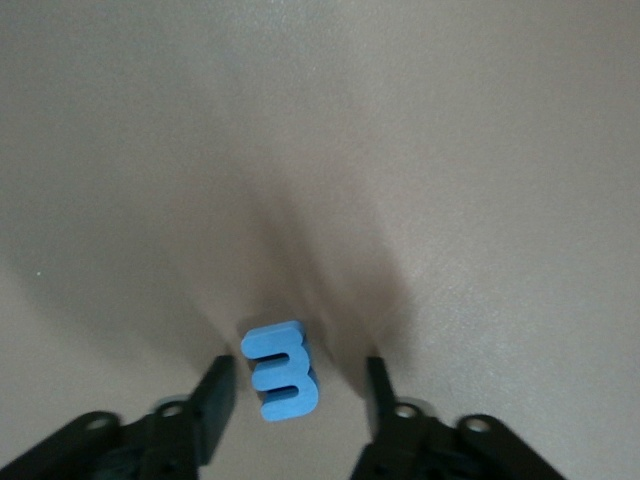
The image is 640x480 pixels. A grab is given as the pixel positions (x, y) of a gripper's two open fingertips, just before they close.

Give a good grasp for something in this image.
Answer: [[227, 379], [341, 355]]

